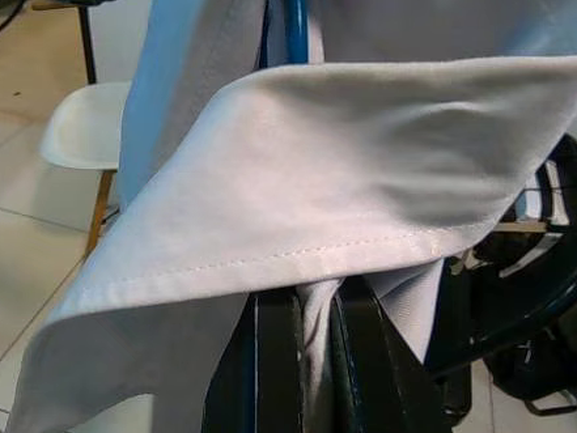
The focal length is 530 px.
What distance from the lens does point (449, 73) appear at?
7.5cm

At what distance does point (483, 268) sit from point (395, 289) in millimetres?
692

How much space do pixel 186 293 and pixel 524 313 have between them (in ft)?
2.116

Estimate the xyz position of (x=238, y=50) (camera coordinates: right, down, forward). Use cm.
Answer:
(-1.1, -3.8, 12.0)

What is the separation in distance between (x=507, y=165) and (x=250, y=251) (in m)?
0.044

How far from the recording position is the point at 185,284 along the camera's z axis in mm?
80

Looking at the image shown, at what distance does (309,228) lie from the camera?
0.084 m

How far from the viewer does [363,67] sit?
0.076 metres

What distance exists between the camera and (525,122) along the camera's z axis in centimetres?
8.0

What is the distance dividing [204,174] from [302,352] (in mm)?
31

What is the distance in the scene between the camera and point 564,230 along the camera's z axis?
0.662m

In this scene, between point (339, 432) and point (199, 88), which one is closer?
point (339, 432)

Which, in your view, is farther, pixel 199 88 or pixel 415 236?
pixel 199 88

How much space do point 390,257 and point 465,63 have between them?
31mm

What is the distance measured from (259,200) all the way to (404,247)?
24 millimetres

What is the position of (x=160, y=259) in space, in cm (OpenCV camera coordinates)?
(-2.0, 0.7, 8.1)

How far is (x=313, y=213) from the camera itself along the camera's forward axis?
0.085 m

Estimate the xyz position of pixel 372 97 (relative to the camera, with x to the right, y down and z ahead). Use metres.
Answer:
(0.012, -0.018, 0.078)

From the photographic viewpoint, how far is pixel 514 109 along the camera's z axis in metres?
0.078

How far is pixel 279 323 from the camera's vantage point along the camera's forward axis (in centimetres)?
7.5

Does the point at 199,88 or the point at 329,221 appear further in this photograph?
the point at 199,88
